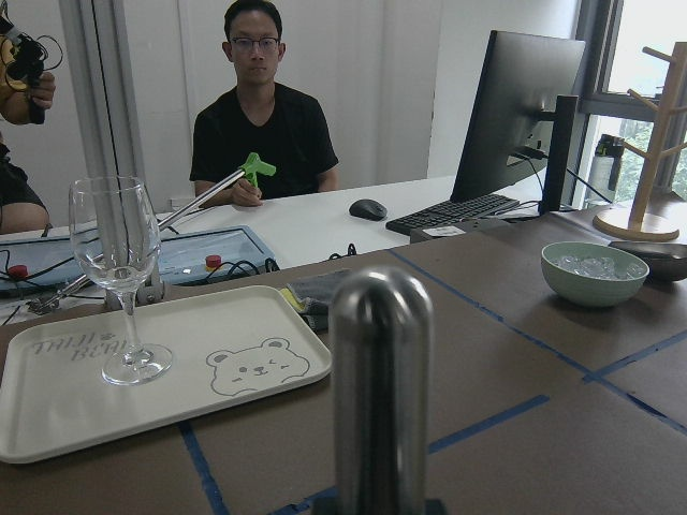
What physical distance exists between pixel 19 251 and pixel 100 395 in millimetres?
694

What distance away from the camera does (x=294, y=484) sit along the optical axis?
38.8cm

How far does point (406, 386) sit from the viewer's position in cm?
10.1

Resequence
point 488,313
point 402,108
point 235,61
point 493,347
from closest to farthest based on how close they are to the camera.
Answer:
point 493,347
point 488,313
point 235,61
point 402,108

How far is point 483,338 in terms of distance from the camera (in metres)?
0.590

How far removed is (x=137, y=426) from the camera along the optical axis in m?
0.428

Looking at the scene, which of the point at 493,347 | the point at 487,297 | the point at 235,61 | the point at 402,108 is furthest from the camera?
the point at 402,108

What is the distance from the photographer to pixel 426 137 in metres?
2.371

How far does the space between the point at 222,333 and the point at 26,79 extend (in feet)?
3.014

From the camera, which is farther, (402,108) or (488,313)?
(402,108)

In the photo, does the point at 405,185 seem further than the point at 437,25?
No

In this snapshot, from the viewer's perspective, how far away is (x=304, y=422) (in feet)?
1.486

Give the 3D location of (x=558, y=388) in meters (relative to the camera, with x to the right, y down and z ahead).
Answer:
(0.217, 0.130, 0.505)

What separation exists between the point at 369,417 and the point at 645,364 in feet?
1.834

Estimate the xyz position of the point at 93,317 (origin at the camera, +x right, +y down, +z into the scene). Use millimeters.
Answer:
(-296, 67, 591)

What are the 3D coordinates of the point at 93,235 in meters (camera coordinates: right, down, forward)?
(-0.217, -0.022, 0.434)

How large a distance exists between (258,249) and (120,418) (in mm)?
605

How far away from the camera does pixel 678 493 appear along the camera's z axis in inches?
15.25

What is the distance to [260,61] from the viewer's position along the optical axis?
1.583 metres

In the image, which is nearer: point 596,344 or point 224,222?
point 596,344

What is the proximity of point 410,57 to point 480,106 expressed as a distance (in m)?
1.584

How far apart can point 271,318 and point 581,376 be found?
357 mm

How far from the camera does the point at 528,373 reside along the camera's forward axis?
0.527m
